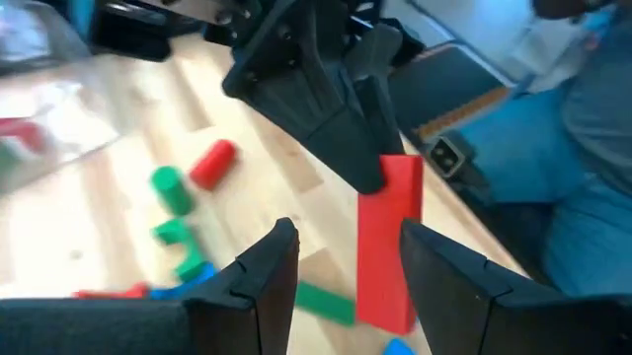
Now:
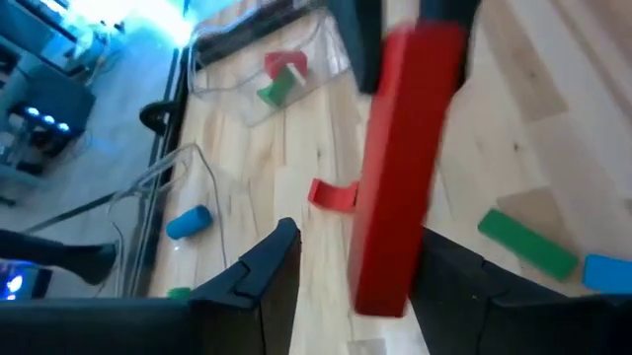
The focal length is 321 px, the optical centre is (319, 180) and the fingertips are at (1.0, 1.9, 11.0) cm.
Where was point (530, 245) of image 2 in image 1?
[323, 301]
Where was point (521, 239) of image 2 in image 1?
[317, 298]
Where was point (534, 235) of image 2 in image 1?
[325, 292]
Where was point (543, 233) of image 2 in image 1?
[331, 289]
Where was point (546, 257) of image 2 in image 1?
[337, 309]
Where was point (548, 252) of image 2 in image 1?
[338, 305]
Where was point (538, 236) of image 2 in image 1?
[328, 292]
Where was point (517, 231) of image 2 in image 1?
[312, 292]
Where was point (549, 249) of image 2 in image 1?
[338, 302]
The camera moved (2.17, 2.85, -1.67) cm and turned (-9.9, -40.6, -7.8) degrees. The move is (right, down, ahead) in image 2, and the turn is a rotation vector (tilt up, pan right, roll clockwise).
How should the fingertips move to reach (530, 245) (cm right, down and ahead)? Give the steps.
Same point in image 1: (323, 301)
Lens distortion: small
Corrected for the turn = (323, 301) rotated by (9.9, 40.6, 7.8) degrees = (572, 282)
Disparity in x = 572 - 530 = 42 px
Pixels from centre = 572 - 319 = 253 px
Depth = (focal length × move right - pixels from centre × move ahead) / disparity = (321 × 2.17 - 253 × (-1.67)) / 42 = (696.57 - (-422.51)) / 42 = 1119.08 / 42 = 26.6 cm
Right of the camera ≈ 17.7 cm
Down from the camera ≈ 5.4 cm
From the fingertips = (right, down, depth) - fingertips = (17.7, 5.4, 26.6) - (1.0, 1.9, 11.0) = (16.7, 3.5, 15.6) cm
Between the fingers? no
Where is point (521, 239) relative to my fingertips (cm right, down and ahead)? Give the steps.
Same point in image 1: (317, 298)
Lens distortion: too large to triangulate
Depth ≈ 27.5 cm
Right of the camera ≈ 17.6 cm
Down from the camera ≈ 5.1 cm
From the fingertips = (right, down, depth) - fingertips = (17.6, 5.1, 27.5) - (1.0, 1.9, 11.0) = (16.6, 3.2, 16.5) cm
Between the fingers? no
